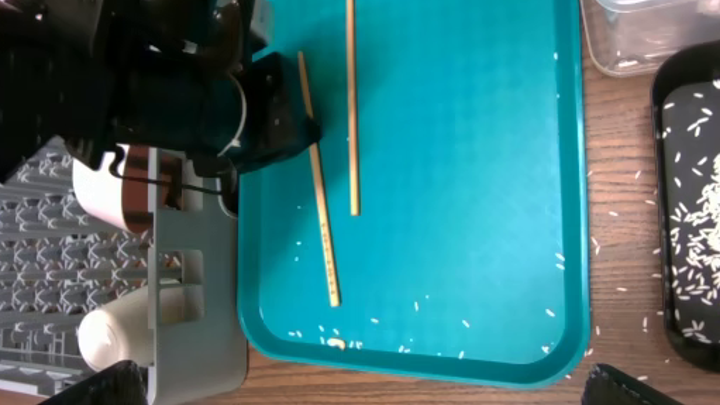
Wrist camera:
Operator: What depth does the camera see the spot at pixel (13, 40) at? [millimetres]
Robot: It's roughly 183 mm from the lens.
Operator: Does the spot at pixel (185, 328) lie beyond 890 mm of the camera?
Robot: nope
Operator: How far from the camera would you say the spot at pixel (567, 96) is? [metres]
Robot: Close to 0.326 m.
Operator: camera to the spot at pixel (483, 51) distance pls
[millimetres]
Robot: Maybe 362 mm.
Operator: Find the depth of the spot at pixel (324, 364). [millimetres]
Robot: Estimated at 388 mm.
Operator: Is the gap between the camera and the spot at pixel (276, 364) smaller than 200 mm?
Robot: nope
